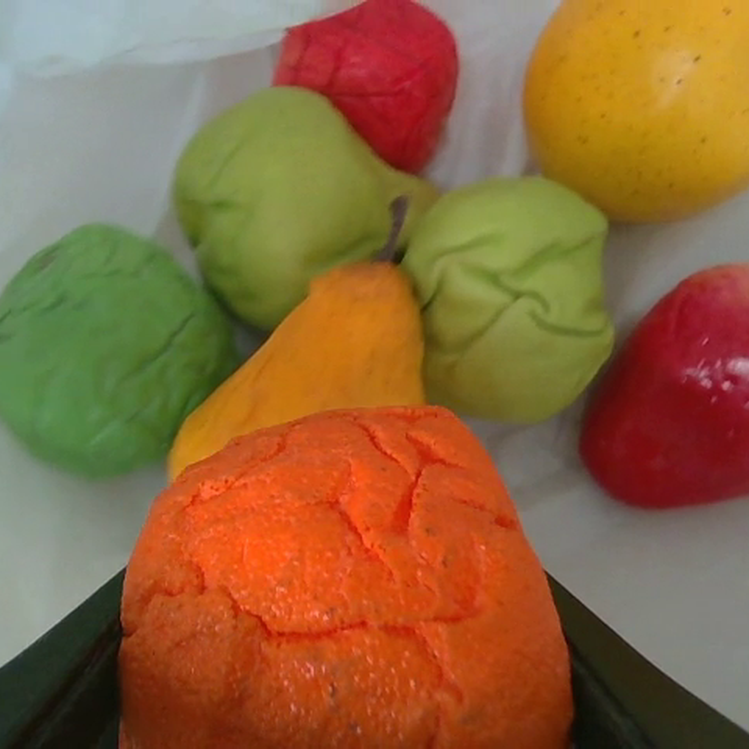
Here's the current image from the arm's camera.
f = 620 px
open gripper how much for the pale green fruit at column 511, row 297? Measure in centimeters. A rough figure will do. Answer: Looks like 5 cm.
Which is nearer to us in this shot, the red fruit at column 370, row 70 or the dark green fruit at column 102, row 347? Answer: That would be the dark green fruit.
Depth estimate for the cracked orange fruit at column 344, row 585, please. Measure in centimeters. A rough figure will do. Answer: The camera is 7 cm from the cracked orange fruit at column 344, row 585.
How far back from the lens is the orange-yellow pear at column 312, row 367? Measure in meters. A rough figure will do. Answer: I'd estimate 0.15 m.
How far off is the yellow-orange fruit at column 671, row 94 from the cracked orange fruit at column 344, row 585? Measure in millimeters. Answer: They're about 157 mm apart.
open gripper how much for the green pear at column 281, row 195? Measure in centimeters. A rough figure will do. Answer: About 6 cm.
